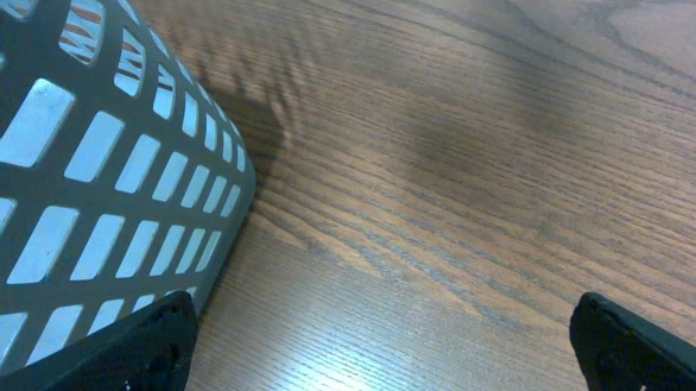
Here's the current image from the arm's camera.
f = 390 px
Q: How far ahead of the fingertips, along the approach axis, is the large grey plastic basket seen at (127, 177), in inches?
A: 2.6 inches.
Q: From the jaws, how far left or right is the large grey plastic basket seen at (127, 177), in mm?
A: Left 100 millimeters.
